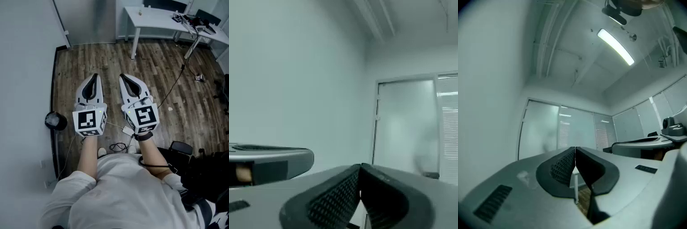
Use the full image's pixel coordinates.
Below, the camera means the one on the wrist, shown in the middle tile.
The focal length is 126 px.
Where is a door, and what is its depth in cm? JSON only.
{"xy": [406, 129], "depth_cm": 170.2}
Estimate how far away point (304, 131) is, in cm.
108.2
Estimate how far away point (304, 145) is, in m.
1.059
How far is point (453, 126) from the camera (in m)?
1.420
